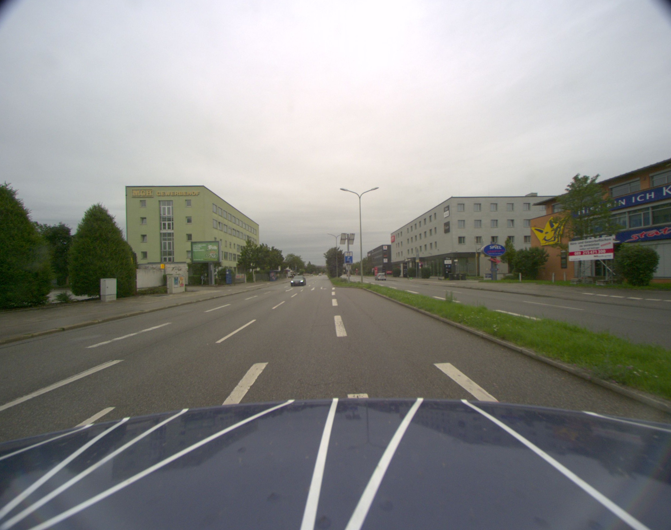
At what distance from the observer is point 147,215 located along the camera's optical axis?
48608 mm

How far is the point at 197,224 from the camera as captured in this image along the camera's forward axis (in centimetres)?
4891

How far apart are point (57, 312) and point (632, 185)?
43.8 metres

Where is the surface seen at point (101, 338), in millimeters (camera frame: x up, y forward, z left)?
(-2242, 7607, 7137)

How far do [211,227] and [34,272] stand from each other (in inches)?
1649

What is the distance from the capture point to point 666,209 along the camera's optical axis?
19.7 m

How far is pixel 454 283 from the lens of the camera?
30.2 meters

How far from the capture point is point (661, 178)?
21.7 meters

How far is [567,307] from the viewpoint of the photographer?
11.2m

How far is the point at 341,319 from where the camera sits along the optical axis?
906 cm

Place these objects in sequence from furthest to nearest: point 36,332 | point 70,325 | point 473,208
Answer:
point 473,208 > point 70,325 > point 36,332

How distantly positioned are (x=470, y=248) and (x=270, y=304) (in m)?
44.3

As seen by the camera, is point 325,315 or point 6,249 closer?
point 325,315

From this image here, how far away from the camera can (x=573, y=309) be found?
1087 centimetres

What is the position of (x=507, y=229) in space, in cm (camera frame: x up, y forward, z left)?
(670, 4758, -3268)

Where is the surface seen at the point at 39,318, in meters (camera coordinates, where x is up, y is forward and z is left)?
(-2.23, 10.28, 12.18)

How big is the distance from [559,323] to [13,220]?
2267 cm

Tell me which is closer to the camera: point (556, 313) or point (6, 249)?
point (556, 313)

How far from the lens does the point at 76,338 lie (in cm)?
776

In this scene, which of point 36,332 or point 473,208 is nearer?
point 36,332

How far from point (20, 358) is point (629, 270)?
27.9 m

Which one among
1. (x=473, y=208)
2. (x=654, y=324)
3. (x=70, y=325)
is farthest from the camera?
(x=473, y=208)

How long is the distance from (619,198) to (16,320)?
135 ft
